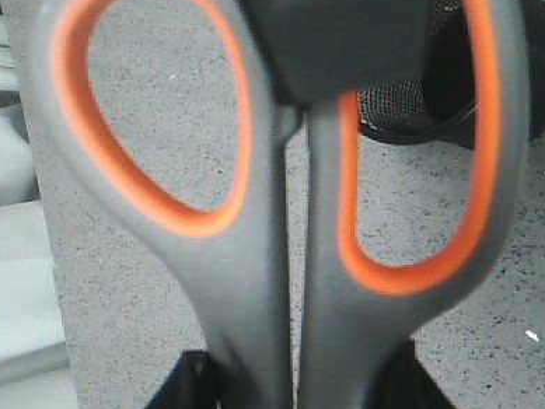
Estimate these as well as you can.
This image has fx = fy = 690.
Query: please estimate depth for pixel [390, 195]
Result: 39.5cm.
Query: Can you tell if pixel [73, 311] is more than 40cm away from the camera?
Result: Yes.
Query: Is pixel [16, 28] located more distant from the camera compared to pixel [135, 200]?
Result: Yes.
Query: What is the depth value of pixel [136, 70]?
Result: 53.6cm.
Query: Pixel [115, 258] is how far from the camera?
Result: 54.6cm.
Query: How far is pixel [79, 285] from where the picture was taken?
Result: 57.4cm.
